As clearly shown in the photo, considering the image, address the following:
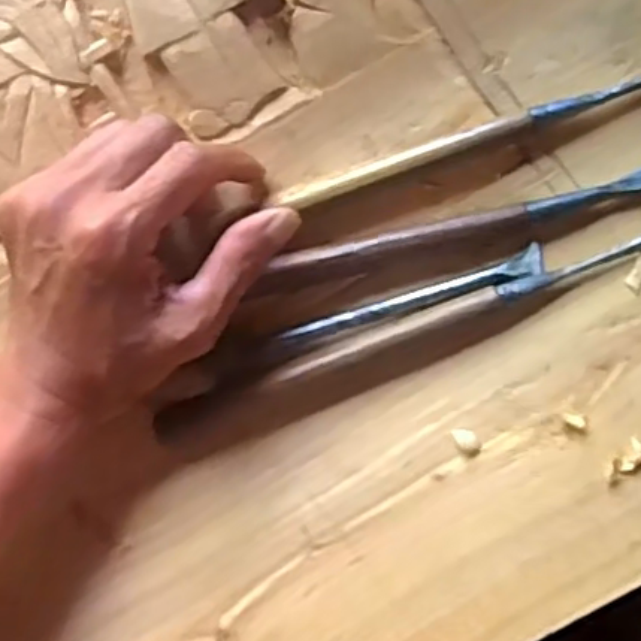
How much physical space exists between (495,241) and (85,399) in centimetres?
19.7

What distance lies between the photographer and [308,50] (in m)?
0.415

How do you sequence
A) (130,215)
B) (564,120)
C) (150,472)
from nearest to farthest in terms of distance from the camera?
(130,215) < (564,120) < (150,472)

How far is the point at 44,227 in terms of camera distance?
1.238 ft

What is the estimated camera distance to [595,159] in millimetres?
413

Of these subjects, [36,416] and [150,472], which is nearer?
[36,416]

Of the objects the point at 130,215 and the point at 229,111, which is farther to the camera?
the point at 229,111

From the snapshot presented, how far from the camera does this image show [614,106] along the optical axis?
1.326 feet

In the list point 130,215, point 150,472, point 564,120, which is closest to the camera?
point 130,215

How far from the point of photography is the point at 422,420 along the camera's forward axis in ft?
1.389

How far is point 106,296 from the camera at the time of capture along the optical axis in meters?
0.376

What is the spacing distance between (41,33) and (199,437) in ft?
0.671

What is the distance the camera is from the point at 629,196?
413 mm

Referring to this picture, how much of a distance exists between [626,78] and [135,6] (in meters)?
0.235

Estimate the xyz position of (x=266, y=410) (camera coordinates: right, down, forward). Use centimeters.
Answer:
(-2.5, 4.0, 43.6)

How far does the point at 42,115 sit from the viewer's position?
1.387 feet

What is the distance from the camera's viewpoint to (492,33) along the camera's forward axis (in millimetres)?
409

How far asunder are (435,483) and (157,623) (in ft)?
0.478

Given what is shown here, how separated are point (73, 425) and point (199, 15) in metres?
0.192

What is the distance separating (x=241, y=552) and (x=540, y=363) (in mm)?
164

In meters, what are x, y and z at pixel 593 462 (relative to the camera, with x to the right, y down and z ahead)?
(0.122, 0.062, 0.407)

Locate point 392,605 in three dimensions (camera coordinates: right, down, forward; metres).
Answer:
(0.033, 0.124, 0.421)
